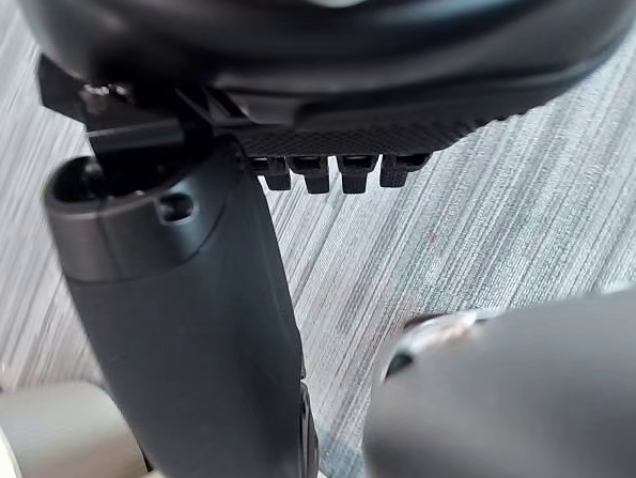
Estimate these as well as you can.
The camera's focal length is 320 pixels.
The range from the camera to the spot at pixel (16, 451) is 22.8 in.
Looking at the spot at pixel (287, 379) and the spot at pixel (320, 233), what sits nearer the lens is the spot at pixel (287, 379).
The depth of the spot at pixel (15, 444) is 23.0 in.
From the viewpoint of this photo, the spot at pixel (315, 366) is 25.9 in away.
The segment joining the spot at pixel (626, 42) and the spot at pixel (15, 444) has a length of 50.1 in.
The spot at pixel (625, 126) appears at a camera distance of 19.2 in.
